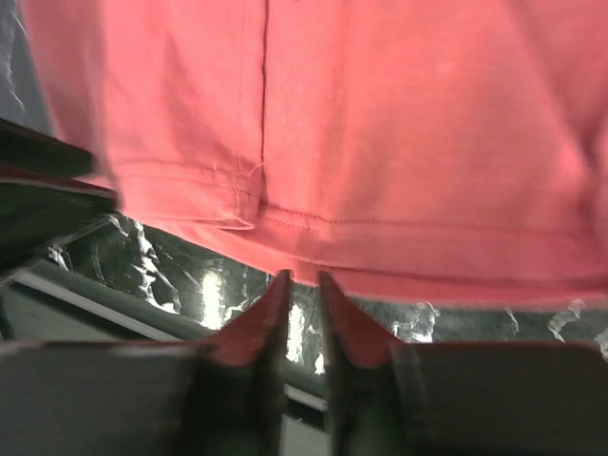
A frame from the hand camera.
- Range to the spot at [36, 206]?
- Around 0.142 meters.
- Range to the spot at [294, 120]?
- Around 0.148 meters.
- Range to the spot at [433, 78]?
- Around 0.118 meters.
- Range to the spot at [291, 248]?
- Around 0.163 meters.
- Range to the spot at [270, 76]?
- Around 0.145 meters.
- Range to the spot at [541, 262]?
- Around 0.129 meters.
